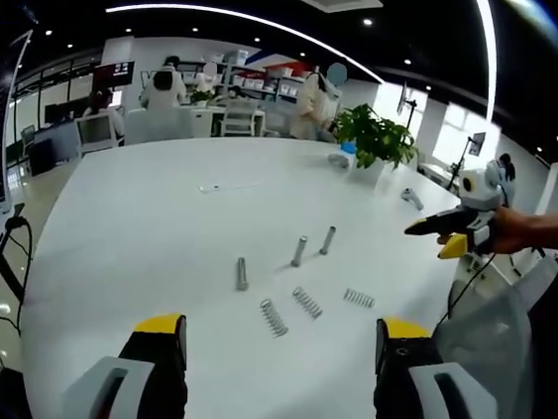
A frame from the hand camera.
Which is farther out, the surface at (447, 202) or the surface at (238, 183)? In terms of distance to the camera, between the surface at (447, 202) and the surface at (238, 183) the larger belongs to the surface at (447, 202).
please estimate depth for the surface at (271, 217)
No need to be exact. The surface at (271, 217) lies at roughly 47cm from the camera.
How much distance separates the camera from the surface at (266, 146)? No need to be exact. The depth at the surface at (266, 146) is 107cm.
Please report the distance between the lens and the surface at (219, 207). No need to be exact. The surface at (219, 207) lies at roughly 47cm from the camera.
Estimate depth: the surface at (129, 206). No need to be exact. The range from the camera to the surface at (129, 206) is 40cm.
